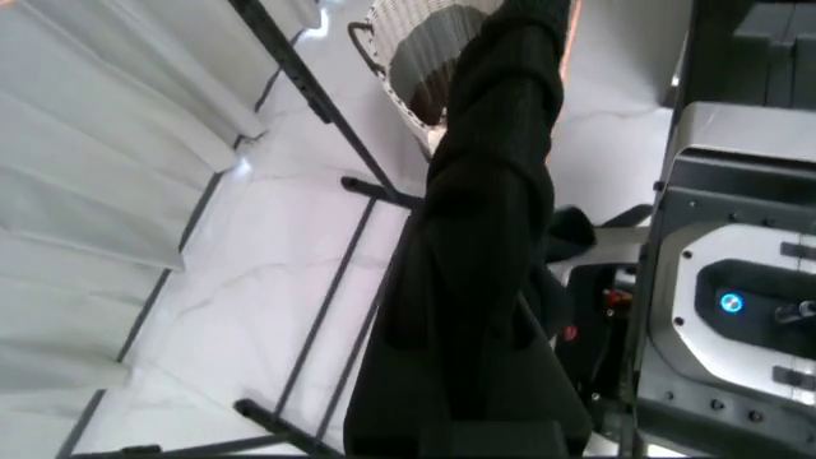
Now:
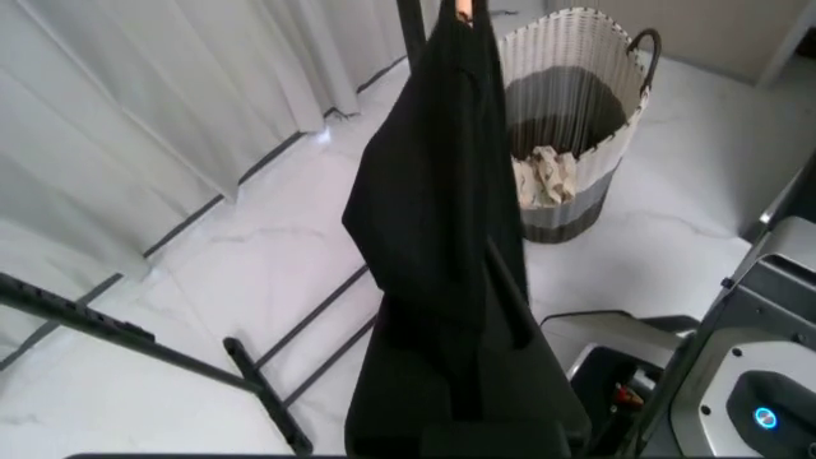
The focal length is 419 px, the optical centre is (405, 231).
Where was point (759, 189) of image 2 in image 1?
[661, 52]
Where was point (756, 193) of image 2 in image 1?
[661, 57]
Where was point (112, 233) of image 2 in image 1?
[75, 354]
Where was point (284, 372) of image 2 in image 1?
[305, 409]
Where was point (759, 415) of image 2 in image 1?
[725, 302]
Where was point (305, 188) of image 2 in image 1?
[247, 226]
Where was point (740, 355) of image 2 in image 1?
[690, 256]
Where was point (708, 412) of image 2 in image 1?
[681, 322]
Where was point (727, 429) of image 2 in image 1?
[702, 330]
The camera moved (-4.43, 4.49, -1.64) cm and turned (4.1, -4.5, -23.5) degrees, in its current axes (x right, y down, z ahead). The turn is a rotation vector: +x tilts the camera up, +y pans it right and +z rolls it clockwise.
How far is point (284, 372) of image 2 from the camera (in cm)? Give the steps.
Match in image 1: (305, 409)
Lens distortion: small
With the camera's turn undone = (305, 409) rotated by (-4.1, 4.5, 23.5) degrees = (267, 391)
Disparity in y = 391 - 372 = 19 px
Pixels from centre = 391 - 231 = 160 px
Depth = (focal length · move down - pixels from centre · move ahead) / disparity = (419 · 4.49 - 160 · (-1.64)) / 19 = (1881.31 - (-262.4)) / 19 = 2143.71 / 19 = 112.8 cm
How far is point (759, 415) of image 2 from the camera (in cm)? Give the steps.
Match in image 1: (725, 302)
Lens distortion: small
With the camera's turn undone = (725, 302) rotated by (-4.1, 4.5, 23.5) degrees = (721, 479)
Disparity in y = 479 - 415 = 64 px
Pixels from centre = 479 - 231 = 248 px
Depth = (focal length · move down - pixels from centre · move ahead) / disparity = (419 · 4.49 - 248 · (-1.64)) / 64 = (1881.31 - (-406.72)) / 64 = 2288.03 / 64 = 35.8 cm
